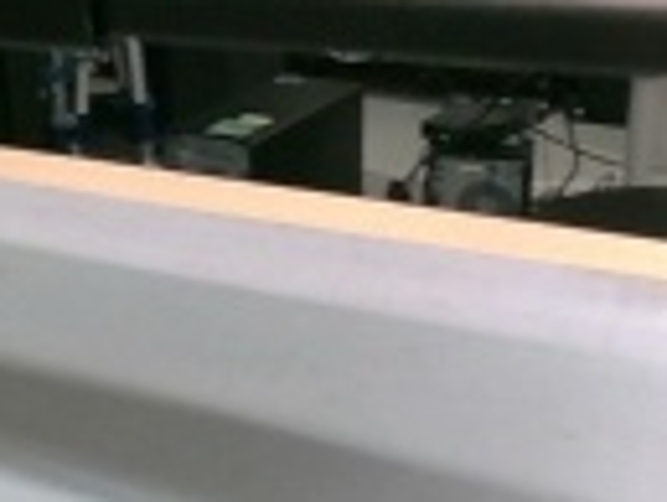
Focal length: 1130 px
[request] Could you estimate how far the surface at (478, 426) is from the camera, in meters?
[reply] 0.341 meters.
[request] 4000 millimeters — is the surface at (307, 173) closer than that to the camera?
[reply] Yep.
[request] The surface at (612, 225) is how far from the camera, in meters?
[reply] 1.098 meters.
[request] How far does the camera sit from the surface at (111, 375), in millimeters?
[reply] 363 millimeters.
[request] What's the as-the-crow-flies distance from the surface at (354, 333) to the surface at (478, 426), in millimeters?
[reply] 69 millimeters.
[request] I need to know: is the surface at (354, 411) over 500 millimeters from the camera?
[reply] Nope.
